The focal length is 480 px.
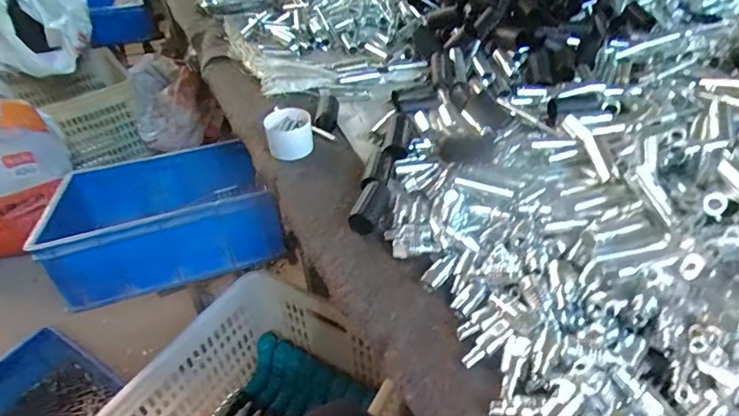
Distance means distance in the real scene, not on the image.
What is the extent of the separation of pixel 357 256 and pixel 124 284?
19.68 inches

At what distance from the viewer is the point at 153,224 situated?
0.77m

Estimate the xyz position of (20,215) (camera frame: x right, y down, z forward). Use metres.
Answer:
(-0.913, 0.021, 1.254)

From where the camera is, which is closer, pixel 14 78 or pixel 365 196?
pixel 365 196

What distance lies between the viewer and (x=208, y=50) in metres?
1.00

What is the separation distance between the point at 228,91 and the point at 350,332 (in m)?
0.50

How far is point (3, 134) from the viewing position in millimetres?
1251

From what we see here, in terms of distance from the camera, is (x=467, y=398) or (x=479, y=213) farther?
(x=479, y=213)

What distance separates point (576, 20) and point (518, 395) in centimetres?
74.6

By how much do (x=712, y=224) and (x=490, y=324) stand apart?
238mm

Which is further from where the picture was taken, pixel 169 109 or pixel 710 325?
pixel 169 109

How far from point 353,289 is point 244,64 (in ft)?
1.84

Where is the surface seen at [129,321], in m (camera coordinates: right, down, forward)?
(-0.618, 0.291, 1.230)

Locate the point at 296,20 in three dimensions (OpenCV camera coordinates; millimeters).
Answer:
(-149, -384, 979)

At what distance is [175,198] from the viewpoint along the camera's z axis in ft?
3.23

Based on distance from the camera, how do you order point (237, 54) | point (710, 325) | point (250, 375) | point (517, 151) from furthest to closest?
point (250, 375) → point (237, 54) → point (517, 151) → point (710, 325)

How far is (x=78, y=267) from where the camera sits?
0.78 m

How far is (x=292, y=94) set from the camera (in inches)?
32.23

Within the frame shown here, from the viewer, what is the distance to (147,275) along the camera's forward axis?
821mm

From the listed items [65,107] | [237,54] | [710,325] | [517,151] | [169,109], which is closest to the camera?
[710,325]

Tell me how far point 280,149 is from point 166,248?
0.29 meters

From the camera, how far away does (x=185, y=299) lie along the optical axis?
1252 millimetres

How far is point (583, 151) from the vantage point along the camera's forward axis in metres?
0.60
